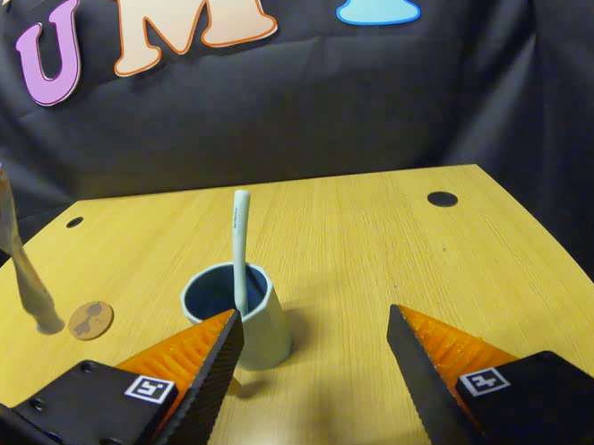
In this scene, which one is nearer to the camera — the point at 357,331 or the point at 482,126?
the point at 357,331

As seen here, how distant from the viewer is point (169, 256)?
1.394 ft

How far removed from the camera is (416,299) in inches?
11.46

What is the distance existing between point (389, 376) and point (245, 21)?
656mm

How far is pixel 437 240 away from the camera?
365 millimetres

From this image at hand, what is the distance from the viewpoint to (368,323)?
0.278m

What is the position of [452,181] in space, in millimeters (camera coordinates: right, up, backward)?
(305, 86, -498)

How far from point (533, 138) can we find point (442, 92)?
28.2 centimetres

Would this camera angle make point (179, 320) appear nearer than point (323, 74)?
Yes

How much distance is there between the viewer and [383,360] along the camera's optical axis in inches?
9.28

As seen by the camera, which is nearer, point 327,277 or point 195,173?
point 327,277

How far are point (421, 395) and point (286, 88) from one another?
557 millimetres

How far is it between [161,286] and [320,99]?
0.462m

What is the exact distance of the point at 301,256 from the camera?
0.390 m

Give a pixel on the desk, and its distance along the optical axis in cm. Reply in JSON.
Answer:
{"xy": [367, 257], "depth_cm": 36.5}

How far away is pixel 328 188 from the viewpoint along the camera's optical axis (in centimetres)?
54.5

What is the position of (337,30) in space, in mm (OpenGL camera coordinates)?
(70, 402, -419)

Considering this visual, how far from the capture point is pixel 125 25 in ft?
1.303

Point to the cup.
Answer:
(242, 316)
